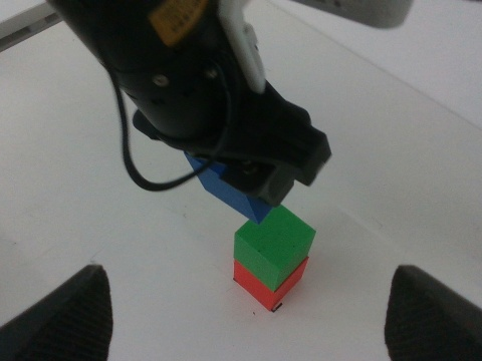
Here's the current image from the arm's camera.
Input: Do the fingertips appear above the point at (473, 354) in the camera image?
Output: Yes
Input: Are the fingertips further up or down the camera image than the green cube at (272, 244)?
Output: Down
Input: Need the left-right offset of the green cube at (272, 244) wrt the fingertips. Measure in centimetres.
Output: Right: 3.1 cm
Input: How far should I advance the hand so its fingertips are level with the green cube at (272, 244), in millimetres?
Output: 233 mm
